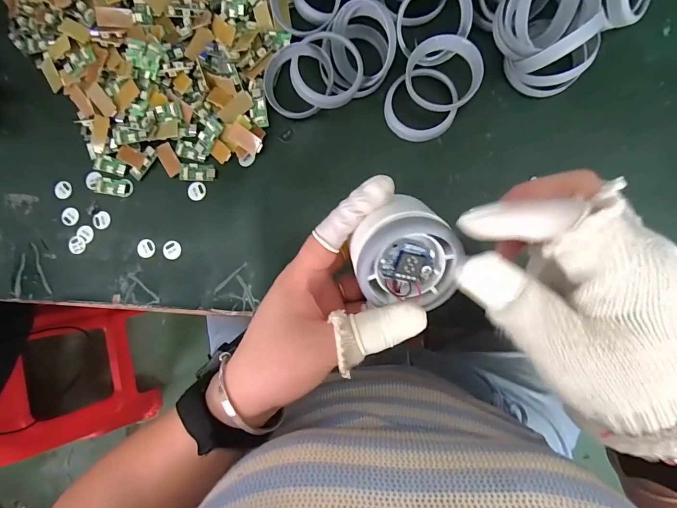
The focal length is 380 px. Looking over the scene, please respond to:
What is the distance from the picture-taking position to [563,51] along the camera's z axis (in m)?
0.306

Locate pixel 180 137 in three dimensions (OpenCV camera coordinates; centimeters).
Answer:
(-14.7, -10.7, 34.8)

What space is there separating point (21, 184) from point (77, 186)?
0.196 ft

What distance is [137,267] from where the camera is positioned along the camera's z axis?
1.092 feet

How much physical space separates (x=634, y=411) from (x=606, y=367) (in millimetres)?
28

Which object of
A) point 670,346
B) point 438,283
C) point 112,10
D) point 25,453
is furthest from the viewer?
point 25,453

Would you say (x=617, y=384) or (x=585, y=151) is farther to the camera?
(x=585, y=151)

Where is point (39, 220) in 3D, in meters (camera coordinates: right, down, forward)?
(-0.290, -0.032, 0.347)

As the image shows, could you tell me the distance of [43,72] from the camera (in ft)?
1.194

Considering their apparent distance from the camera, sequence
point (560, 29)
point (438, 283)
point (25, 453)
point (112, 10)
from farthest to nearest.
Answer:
point (25, 453), point (112, 10), point (560, 29), point (438, 283)

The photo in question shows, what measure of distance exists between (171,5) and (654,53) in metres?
0.414

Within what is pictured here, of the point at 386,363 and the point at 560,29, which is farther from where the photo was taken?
the point at 386,363

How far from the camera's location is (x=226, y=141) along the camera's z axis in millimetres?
337

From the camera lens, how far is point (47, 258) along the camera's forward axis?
1.112 feet

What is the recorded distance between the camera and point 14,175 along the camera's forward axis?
0.353 meters

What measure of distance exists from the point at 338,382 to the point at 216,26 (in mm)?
348

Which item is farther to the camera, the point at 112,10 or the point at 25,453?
the point at 25,453

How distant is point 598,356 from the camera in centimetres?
17.5

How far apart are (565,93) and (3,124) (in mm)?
527

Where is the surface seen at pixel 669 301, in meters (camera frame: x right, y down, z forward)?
(0.137, 0.021, 0.170)

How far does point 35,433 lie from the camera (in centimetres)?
68.8

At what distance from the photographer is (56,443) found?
737 mm

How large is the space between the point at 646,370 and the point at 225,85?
34.6cm
